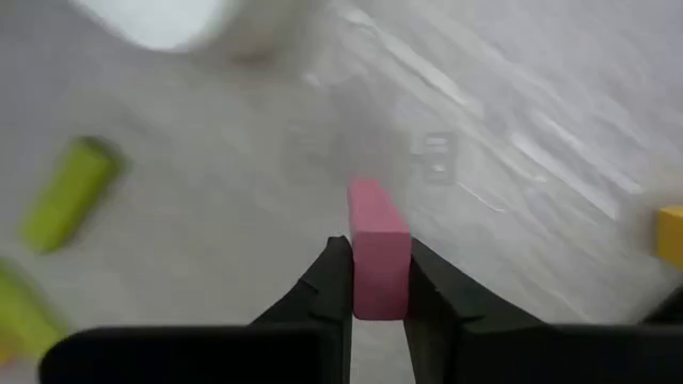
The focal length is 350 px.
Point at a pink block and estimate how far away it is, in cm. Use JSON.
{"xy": [380, 233], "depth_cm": 8.3}
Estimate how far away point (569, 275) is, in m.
0.212
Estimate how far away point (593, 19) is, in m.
0.180
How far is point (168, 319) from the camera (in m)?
0.243
